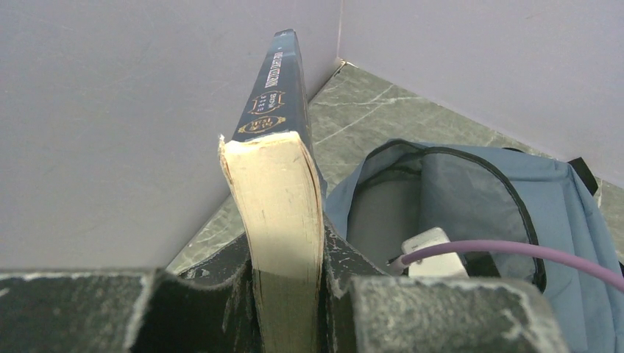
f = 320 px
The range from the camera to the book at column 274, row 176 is 7.3 cm.
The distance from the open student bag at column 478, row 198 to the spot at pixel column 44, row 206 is 52.8 cm.
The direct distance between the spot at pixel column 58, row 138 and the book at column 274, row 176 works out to 31.2 cm.
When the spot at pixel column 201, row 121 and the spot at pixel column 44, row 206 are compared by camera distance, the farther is the spot at pixel column 201, row 121.
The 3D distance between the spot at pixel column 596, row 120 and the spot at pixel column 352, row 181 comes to 40.5 cm.
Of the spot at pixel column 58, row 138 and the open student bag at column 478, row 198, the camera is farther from the open student bag at column 478, row 198.
